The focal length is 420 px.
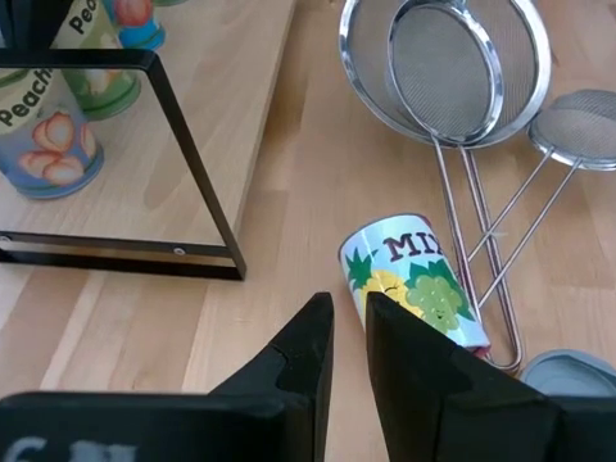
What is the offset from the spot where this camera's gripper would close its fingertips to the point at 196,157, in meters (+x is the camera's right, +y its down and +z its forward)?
(-0.063, -0.055, 0.090)

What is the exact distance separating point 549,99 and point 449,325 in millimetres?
294

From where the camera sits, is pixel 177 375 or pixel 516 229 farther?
pixel 516 229

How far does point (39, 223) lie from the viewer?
0.286 m

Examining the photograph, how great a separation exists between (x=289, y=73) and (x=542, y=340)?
1.106ft

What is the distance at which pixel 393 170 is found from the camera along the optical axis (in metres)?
0.353

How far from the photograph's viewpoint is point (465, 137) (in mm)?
325

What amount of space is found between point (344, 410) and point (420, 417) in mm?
197

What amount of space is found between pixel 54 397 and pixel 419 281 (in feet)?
0.680

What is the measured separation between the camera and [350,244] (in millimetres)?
253

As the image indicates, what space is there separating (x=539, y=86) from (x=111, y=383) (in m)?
0.399

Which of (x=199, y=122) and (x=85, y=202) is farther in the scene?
(x=199, y=122)

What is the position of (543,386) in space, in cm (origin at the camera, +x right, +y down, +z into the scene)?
(12.6, 8.4, 22.0)

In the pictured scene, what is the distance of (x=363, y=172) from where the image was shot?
35.4 cm

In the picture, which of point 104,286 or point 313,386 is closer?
point 313,386

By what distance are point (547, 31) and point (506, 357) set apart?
38.0cm

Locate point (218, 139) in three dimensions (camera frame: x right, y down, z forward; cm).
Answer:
(-6.9, -7.1, 32.2)

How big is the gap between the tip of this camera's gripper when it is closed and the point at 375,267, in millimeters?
130

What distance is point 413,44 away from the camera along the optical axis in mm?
321

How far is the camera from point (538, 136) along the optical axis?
320mm

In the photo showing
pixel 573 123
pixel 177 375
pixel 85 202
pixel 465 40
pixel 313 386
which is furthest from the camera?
pixel 465 40

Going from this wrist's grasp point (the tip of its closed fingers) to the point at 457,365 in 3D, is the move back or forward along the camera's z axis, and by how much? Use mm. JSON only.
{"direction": "back", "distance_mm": 43}

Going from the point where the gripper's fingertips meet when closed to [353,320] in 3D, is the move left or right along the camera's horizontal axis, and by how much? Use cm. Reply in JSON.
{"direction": "right", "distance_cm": 2.1}

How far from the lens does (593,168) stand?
29.9 cm

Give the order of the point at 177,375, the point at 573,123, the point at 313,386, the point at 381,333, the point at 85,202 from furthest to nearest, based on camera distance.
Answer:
the point at 573,123
the point at 85,202
the point at 177,375
the point at 381,333
the point at 313,386

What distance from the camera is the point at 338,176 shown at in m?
0.353

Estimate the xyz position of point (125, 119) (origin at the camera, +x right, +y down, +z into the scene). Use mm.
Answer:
(-151, -91, 341)
